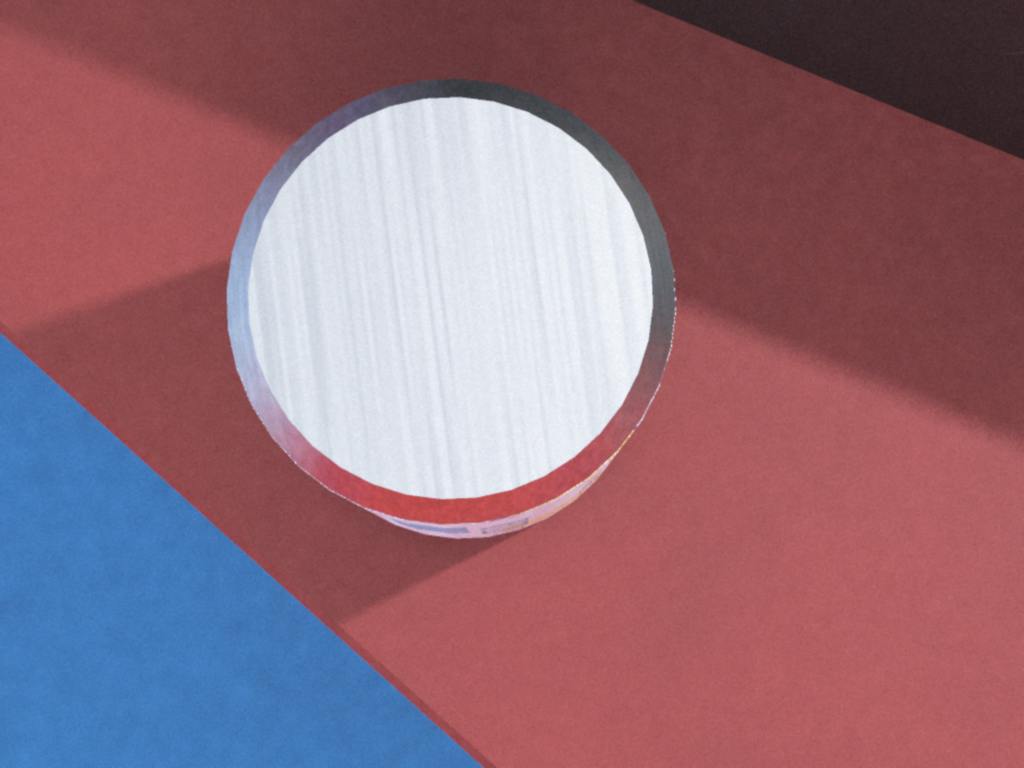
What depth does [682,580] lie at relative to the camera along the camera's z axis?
480 millimetres

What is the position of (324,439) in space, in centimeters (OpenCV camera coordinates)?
(-3.0, 0.9, 37.2)

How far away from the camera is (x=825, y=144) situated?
488 mm

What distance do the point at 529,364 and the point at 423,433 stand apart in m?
0.021

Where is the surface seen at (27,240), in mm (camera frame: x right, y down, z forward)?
(-103, -30, 486)

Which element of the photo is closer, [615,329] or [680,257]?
[615,329]

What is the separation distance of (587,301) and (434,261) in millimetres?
26

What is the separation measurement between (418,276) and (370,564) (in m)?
0.120

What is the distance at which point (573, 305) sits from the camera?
374 mm

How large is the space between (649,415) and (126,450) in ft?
2.741

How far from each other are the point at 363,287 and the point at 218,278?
11.8 centimetres

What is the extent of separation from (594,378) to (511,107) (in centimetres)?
4.7

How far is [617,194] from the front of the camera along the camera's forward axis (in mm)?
376

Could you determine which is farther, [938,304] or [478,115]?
[938,304]

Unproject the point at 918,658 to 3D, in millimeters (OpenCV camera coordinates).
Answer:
(85, 57, 478)

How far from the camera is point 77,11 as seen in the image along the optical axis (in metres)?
0.491

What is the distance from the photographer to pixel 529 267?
37.5 cm

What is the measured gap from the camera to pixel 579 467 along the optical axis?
37.4 cm

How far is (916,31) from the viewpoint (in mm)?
431

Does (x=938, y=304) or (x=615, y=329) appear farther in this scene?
(x=938, y=304)

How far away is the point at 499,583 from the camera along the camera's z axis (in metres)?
0.480
